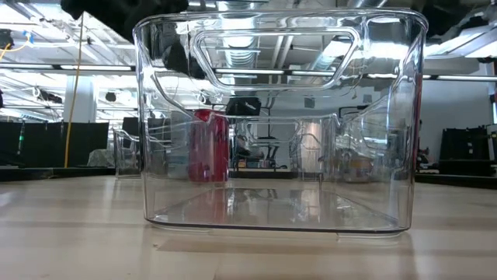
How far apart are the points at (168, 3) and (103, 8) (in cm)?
8.9
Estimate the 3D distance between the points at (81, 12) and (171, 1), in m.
0.142
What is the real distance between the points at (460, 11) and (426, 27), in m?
0.047
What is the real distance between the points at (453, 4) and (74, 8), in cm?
49.3
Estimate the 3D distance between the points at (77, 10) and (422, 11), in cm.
45.9
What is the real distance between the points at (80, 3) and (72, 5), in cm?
1.2
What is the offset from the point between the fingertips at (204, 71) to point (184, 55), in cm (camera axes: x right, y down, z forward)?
-2.1, -1.2, -4.2
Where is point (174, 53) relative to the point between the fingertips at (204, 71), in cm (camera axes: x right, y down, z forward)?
-3.5, -1.4, -4.5
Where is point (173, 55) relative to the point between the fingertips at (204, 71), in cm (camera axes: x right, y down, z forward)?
-3.5, -1.1, -4.5
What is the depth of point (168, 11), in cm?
38.7
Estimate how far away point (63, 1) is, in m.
0.353
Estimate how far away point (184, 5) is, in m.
0.401
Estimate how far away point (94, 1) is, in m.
0.352
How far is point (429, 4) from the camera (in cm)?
28.8
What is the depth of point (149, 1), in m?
0.295
